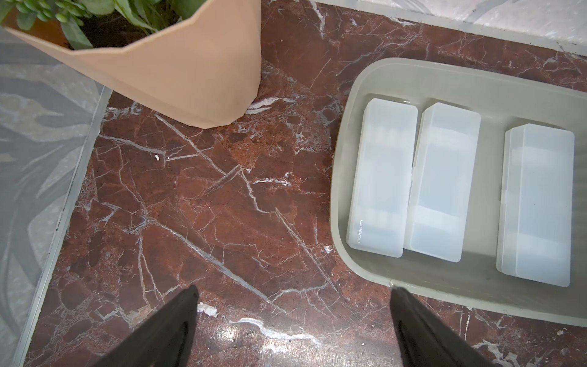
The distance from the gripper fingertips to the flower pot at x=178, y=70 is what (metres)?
0.171

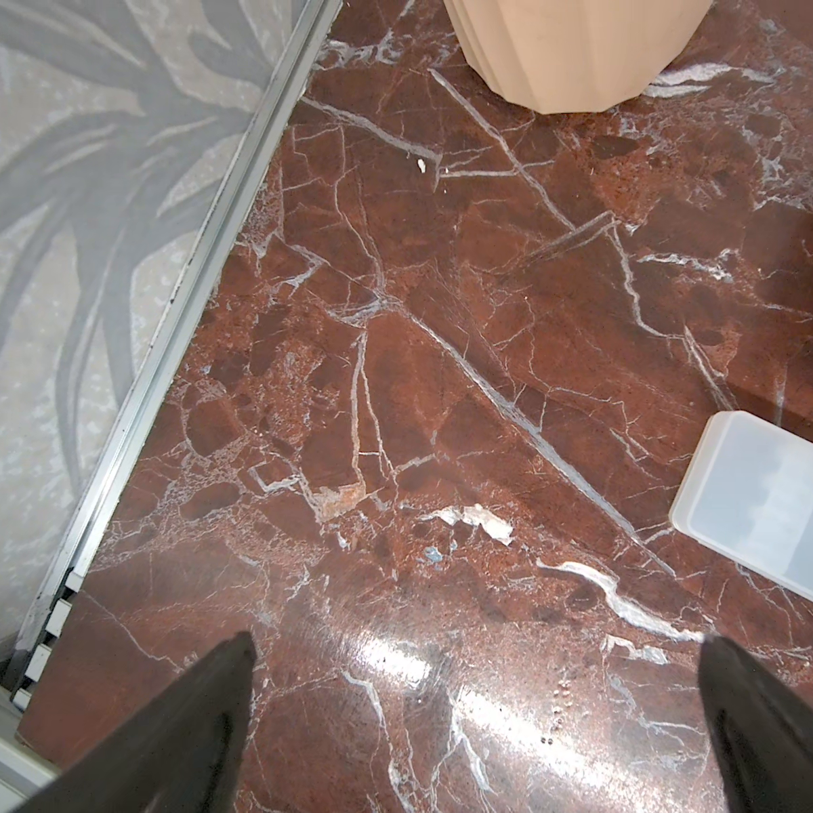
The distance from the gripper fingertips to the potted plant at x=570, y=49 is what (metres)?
0.256

